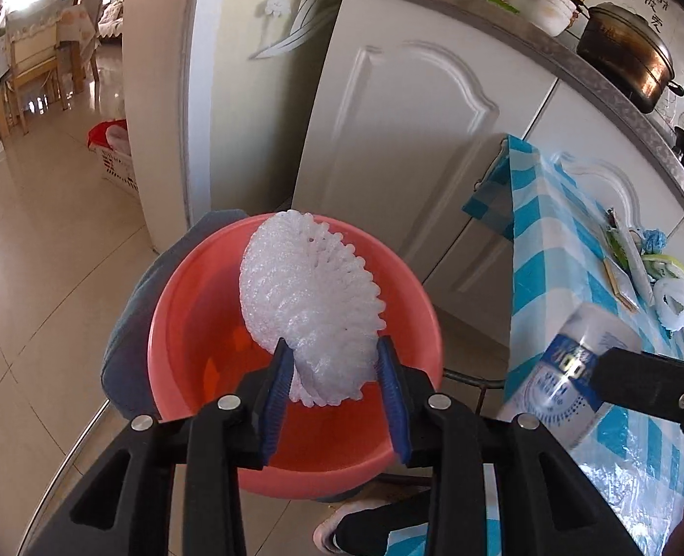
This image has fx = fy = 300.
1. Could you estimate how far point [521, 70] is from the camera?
About 336 millimetres.
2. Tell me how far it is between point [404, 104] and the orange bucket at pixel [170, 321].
About 515 millimetres.
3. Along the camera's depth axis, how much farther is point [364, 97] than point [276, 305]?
About 388 millimetres.
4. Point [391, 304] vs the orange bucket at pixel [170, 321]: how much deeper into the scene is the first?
About 102 millimetres.
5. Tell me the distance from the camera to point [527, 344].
About 184 millimetres.
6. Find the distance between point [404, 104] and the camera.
About 476 millimetres.
